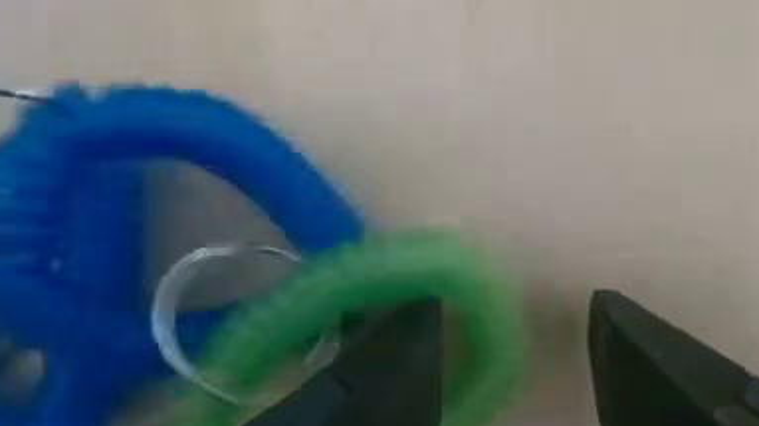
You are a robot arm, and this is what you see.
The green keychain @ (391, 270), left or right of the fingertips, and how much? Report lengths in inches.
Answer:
From here, 0.8 inches to the left.
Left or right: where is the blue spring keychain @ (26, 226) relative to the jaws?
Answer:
Confirmed: left.
